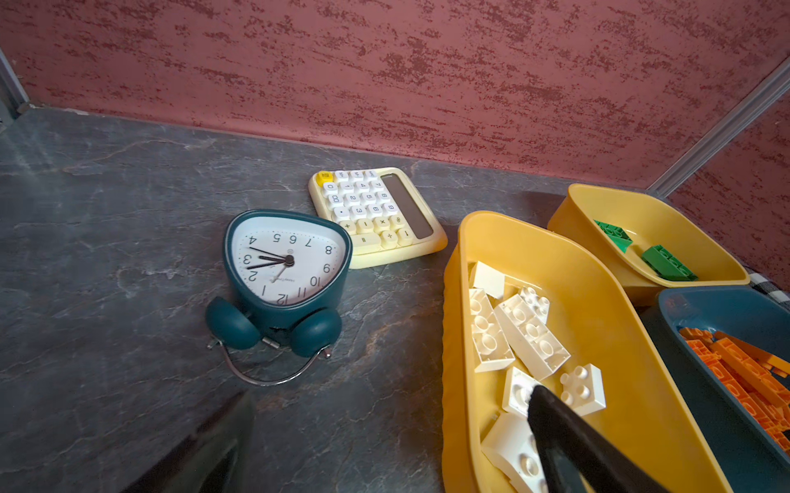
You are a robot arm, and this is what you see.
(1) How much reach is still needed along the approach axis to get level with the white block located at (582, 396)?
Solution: 3.2 inches
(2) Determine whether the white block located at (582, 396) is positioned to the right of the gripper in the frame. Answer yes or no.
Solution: yes
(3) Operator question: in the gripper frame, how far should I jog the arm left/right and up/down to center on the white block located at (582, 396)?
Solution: right 5.9 inches and down 4.3 inches
